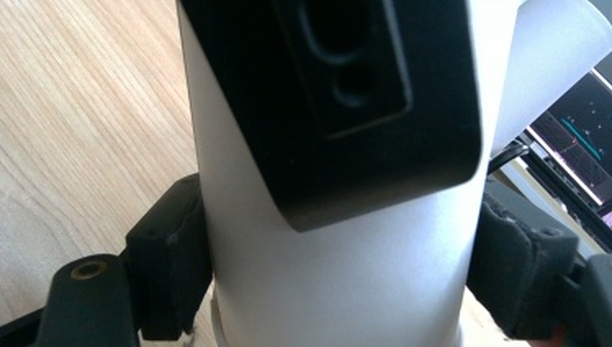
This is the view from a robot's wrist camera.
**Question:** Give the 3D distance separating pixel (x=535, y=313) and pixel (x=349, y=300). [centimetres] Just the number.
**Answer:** 3.7

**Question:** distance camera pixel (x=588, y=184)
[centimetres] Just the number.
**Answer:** 162.0

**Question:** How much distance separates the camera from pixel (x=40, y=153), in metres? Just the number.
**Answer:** 0.142

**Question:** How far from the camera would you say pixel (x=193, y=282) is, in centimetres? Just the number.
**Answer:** 7.4

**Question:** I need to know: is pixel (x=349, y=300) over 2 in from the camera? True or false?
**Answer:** true

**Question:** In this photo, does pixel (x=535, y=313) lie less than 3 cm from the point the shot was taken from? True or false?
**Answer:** false

